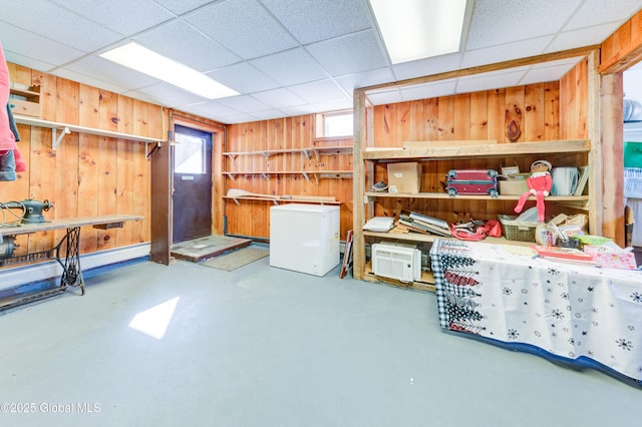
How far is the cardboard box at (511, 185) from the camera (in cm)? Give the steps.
Edge pixels: (498, 185), (527, 185)
Physical span ≈ 28.6 cm
Apparent span = 527 − 498 = 29 px
Focal length ≈ 260 px
Distance = focal length × physical span ÷ apparent span = 260 × 28.6 ÷ 29 = 256.4 cm
